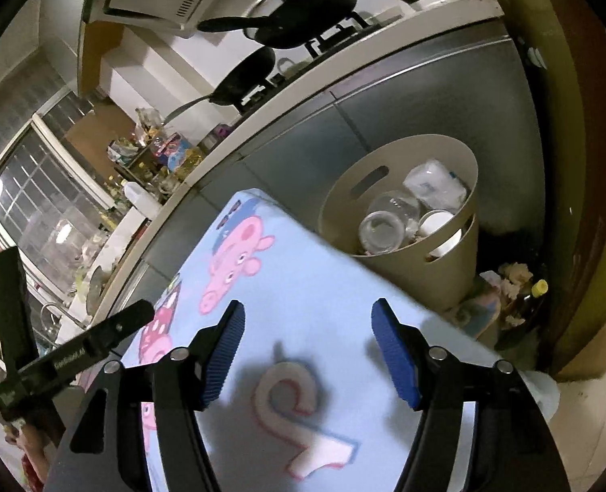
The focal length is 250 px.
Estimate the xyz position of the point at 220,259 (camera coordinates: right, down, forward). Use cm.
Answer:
(-14.0, 2.3, 40.3)

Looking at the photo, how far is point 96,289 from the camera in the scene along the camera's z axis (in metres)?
0.92

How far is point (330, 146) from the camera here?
52.4 cm

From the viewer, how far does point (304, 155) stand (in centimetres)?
58.2

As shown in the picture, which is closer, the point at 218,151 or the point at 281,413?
the point at 281,413

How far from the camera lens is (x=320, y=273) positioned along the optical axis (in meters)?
0.22

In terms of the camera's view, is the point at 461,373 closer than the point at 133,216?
Yes

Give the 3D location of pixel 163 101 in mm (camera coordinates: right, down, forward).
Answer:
(-800, -821, 1075)

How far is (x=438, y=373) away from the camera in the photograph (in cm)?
6.3

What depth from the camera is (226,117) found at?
1.17 metres

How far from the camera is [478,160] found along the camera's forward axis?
14.51 inches

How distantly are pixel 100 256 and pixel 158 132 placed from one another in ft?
2.49

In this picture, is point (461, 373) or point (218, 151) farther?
point (218, 151)

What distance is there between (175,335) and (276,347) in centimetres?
24.3

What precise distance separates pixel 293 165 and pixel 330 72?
0.29 meters

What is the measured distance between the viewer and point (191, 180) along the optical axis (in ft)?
2.97

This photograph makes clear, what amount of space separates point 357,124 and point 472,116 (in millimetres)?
228

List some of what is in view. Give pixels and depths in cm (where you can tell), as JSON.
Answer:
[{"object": "cup", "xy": [436, 222]}, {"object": "plastic pack", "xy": [436, 185], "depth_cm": 26.0}]
